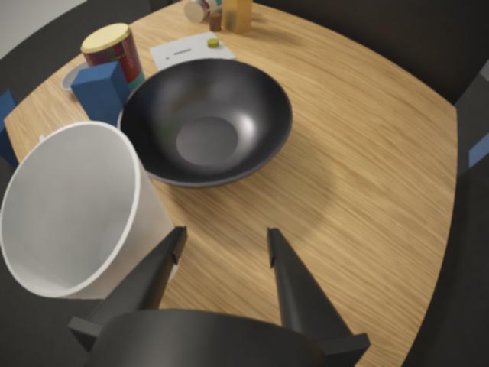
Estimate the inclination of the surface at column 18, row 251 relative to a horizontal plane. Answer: approx. 88°
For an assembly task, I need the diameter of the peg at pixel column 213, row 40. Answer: approx. 2 centimetres
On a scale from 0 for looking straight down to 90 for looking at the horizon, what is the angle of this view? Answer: approx. 28°
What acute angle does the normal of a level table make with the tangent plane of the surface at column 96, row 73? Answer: approx. 90°
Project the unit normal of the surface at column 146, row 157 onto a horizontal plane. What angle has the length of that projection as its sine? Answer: approx. 53°
